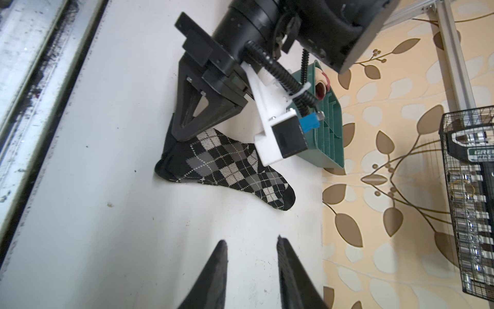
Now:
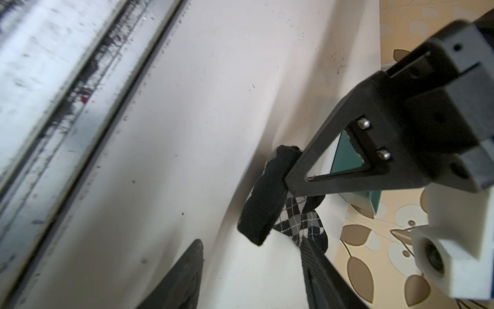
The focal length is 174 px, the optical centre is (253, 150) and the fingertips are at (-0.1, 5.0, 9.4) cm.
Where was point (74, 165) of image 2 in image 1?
[39, 134]
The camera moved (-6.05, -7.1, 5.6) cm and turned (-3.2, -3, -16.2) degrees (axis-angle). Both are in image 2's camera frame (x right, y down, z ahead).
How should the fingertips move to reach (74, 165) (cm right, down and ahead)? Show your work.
In image 1: (39, 134)
Lens distortion: small
With the camera's turn undone = (39, 134) rotated by (3.2, 3, 16.2) degrees = (71, 70)
Parallax in y = 70 − 165 = -95 px
Pixels from centre = 70 − 150 = -80 px
Depth = (focal length × move down − pixels from centre × move ahead) / parallax = (174 × (-7.1) − (-80) × 5.6) / (-95) = (-1235.4 − (-448)) / (-95) = -787.4 / (-95) = 8.3 cm
Right of the camera = (x − centre x) × depth / focal length = (74 − 253) × 8.3 / 174 = -8.5 cm
Down from the camera = (y − centre y) × depth / focal length = (165 − 150) × 8.3 / 174 = 0.7 cm
Offset = (right, down, depth) − fingertips = (-8.5, 0.7, 8.3) − (-0.1, 5.0, 9.4) = (-8.4, -4.3, -1.1) cm
Would closing now pinch that exact spot? no
